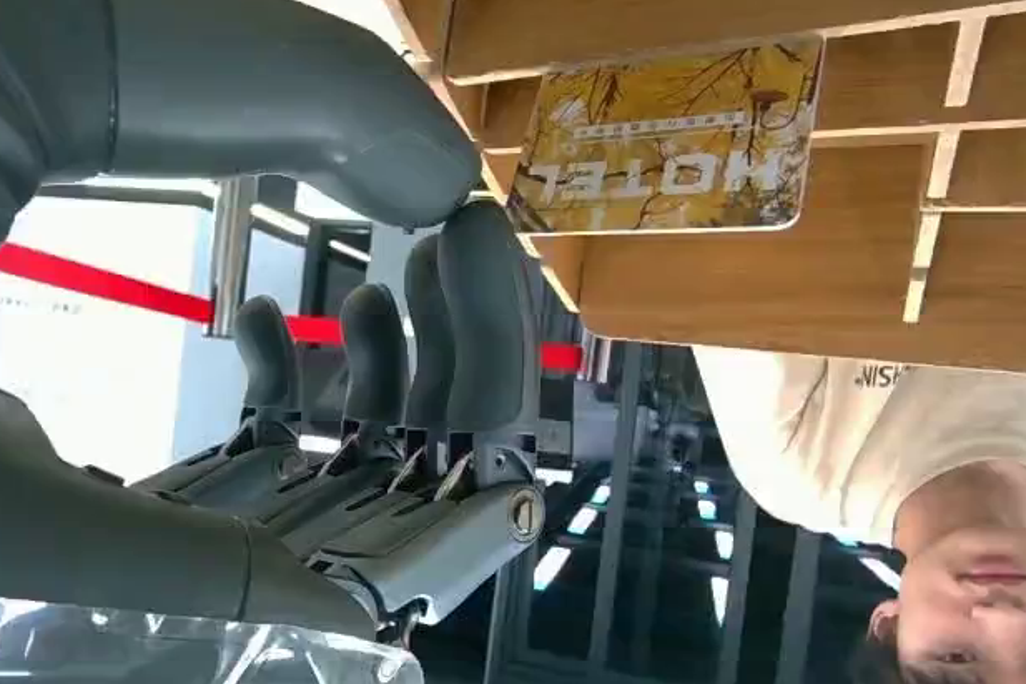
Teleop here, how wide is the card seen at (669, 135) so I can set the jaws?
For the card seen at (669, 135), the width is 53 mm.
